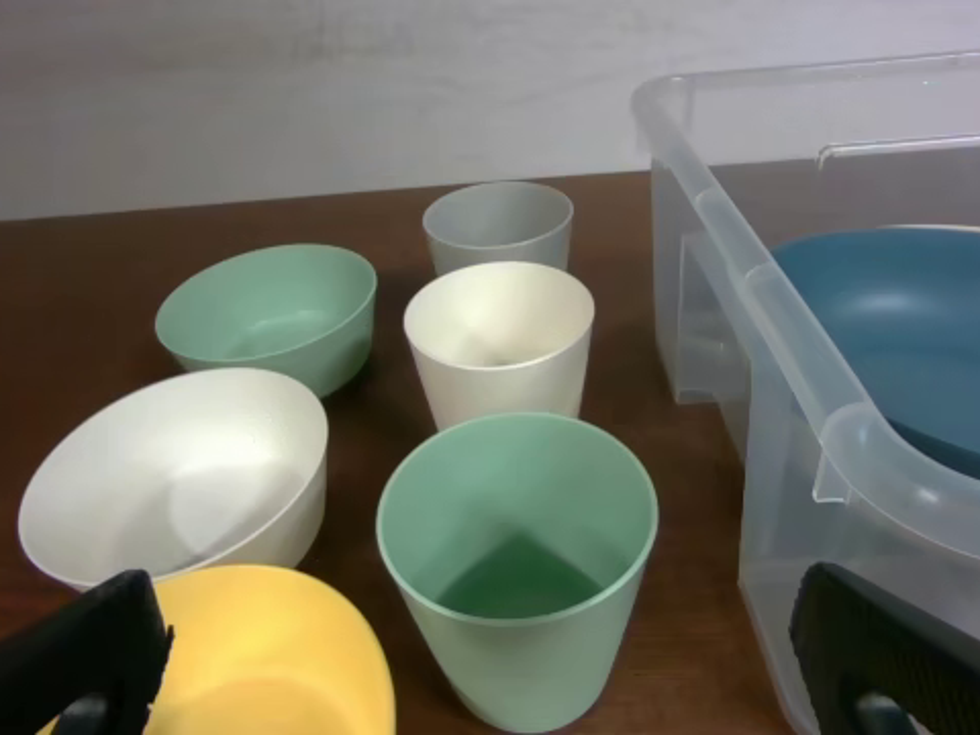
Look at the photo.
Which is farther from the tips of the gripper's fingers, the blue bowl near [976, 317] or the yellow bowl near [276, 670]? Answer in JSON.
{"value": "blue bowl"}

With the green cup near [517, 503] as the goal, is the required motion of the blue bowl near [976, 317] to the left or to the right in the image? Answer in JSON.
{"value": "left"}

From the green cup, which vertical direction in the image leads to the yellow bowl near [276, 670]? Say up or down. Answer in JSON.
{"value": "down"}

